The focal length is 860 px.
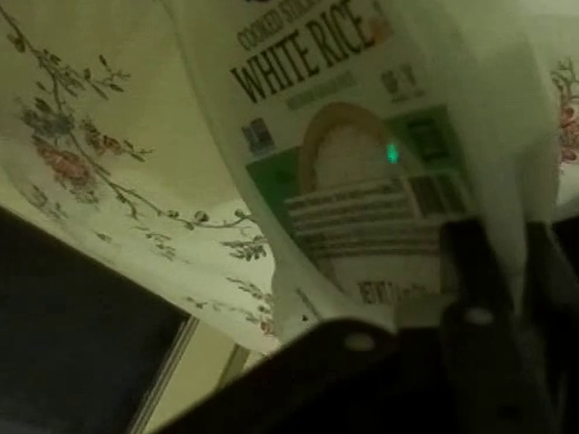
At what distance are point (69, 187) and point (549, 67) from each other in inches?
10.33

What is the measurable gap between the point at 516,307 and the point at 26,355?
0.727 metres

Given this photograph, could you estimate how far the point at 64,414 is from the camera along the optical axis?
2.728 ft

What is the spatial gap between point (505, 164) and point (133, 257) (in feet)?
1.154

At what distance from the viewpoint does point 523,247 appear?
15.3cm

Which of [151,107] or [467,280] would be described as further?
[151,107]

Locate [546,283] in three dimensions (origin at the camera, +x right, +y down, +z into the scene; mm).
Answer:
(43, 11, 142)

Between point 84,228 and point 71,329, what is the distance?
1.195 feet

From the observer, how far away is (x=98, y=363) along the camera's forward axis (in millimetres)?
826

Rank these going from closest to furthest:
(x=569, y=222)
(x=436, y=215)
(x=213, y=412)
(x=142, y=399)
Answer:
(x=213, y=412), (x=436, y=215), (x=569, y=222), (x=142, y=399)

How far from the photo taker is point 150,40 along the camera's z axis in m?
0.316

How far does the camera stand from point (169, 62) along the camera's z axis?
321mm

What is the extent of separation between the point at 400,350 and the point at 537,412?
31 millimetres

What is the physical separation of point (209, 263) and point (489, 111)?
0.998 feet

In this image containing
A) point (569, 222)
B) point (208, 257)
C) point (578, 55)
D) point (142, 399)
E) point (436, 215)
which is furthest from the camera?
point (142, 399)

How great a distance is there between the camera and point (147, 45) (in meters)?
0.319

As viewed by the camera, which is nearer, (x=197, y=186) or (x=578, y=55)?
(x=578, y=55)

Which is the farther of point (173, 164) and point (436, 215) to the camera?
point (173, 164)

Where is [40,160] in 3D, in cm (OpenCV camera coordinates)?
(-12.4, -2.9, 44.1)

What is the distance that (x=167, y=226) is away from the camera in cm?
42.1

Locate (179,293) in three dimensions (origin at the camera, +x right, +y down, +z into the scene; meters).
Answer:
(-0.062, 0.043, 0.497)

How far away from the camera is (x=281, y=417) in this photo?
10.6 cm

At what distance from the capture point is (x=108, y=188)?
1.359 ft
